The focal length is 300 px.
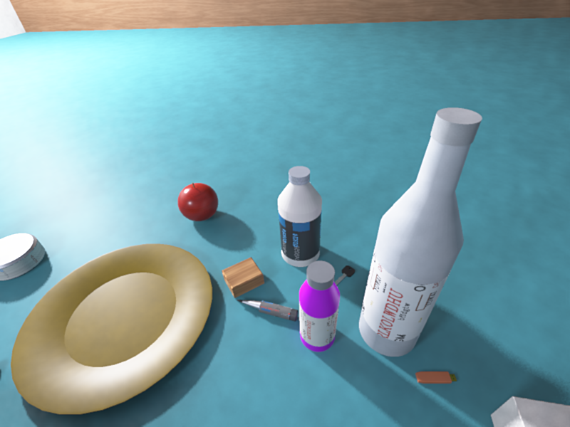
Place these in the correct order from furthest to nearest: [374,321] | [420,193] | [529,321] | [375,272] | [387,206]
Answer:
[387,206] → [529,321] → [374,321] → [375,272] → [420,193]

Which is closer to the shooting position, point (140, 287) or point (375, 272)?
point (375, 272)

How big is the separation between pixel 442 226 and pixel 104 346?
1.445 feet

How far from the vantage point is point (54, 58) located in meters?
1.784

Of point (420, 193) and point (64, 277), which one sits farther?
point (64, 277)

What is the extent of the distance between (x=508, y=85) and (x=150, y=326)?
4.532ft

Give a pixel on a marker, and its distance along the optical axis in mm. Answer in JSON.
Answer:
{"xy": [273, 309], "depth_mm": 429}

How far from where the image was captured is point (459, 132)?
0.705 feet

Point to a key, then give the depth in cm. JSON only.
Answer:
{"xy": [345, 273], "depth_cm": 48.7}

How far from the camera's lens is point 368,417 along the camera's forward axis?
0.338m

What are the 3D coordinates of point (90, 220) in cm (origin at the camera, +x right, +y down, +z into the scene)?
(-39.9, 1.5, 62.2)

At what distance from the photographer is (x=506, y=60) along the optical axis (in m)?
1.356

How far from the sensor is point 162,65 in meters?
1.562

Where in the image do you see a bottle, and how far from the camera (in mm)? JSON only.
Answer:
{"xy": [418, 240], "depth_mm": 266}

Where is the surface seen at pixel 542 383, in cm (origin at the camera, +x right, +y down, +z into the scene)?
(30.2, 20.0, 35.6)

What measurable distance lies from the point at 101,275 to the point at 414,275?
0.476m

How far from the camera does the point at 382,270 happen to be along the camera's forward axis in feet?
1.016

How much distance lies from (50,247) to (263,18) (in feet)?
7.725

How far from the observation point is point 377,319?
0.354m

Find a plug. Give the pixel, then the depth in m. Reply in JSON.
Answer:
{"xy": [435, 377], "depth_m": 0.361}

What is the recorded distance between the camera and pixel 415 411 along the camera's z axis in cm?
34.0
